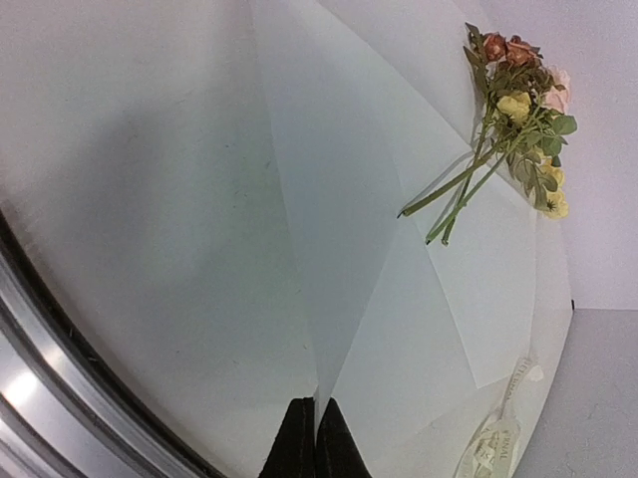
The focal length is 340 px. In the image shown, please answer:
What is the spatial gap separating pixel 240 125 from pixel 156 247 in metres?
0.084

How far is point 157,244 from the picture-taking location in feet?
0.519

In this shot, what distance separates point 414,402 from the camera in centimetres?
27.1

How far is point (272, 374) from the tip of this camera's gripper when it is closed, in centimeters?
10.5

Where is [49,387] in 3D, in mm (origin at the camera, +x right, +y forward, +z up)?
(-117, 112, -66)

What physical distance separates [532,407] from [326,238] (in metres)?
0.566

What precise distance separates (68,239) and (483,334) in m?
0.395

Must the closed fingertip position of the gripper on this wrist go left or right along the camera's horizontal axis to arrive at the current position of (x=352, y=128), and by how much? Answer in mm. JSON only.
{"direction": "right", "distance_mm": 27}

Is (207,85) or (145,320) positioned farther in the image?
(207,85)

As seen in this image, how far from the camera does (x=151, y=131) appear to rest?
0.516ft

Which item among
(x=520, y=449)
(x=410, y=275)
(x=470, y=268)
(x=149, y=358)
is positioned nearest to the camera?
(x=149, y=358)

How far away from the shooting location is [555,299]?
56.0cm

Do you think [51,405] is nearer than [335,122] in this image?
Yes

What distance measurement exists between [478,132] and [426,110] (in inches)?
4.33

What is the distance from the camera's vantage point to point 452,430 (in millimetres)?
311

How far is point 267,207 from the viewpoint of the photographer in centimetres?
19.6

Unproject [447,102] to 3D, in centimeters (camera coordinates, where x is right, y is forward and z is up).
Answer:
(14.4, 32.8, 14.7)

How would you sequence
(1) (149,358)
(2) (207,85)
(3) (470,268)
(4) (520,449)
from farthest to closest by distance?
(4) (520,449)
(3) (470,268)
(2) (207,85)
(1) (149,358)

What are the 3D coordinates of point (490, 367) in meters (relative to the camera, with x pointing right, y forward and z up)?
(0.221, 0.365, -0.158)

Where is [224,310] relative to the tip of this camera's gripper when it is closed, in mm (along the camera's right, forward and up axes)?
(-49, 84, 13)

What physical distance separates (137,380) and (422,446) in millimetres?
267

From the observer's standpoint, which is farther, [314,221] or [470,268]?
[470,268]

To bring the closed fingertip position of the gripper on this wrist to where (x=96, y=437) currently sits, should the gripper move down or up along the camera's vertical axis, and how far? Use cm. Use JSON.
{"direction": "down", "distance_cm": 4.2}

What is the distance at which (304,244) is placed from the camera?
21.1 centimetres

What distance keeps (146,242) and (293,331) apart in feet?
0.329

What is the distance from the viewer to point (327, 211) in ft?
0.733

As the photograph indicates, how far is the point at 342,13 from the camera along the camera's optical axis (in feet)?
0.802
